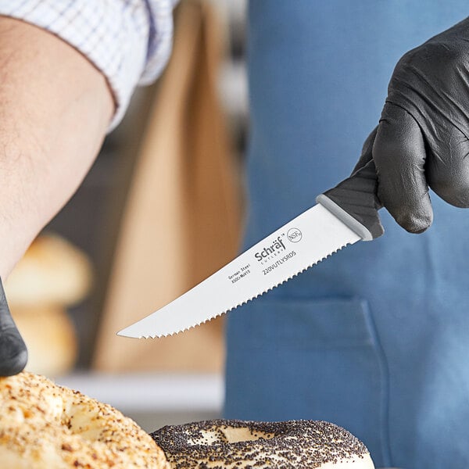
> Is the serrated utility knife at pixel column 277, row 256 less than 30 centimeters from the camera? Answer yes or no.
no
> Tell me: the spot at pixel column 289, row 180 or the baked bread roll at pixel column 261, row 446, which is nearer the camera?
the baked bread roll at pixel column 261, row 446
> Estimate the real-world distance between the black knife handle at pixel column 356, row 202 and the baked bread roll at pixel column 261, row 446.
14.3 centimeters
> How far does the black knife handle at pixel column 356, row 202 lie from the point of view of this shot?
63.3 centimeters
